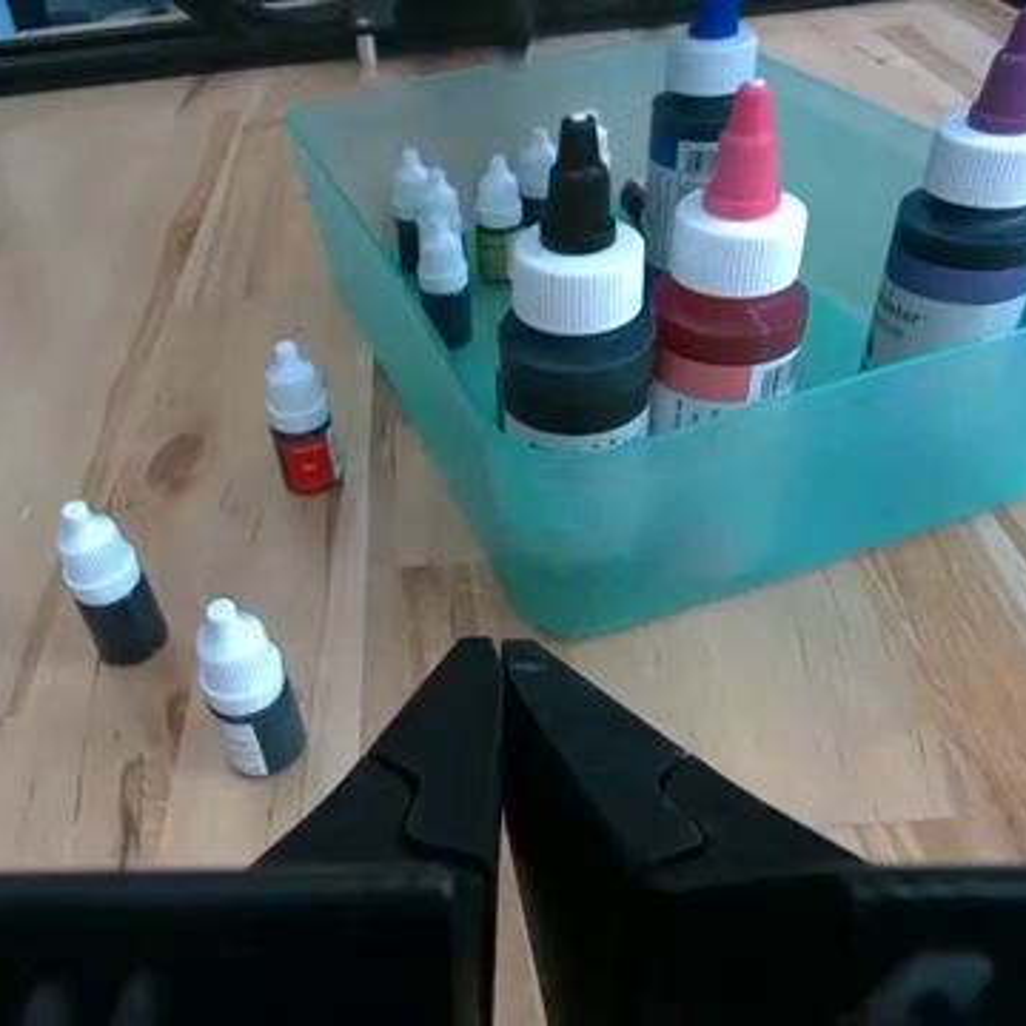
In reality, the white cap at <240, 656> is 1.8 centimetres wide.
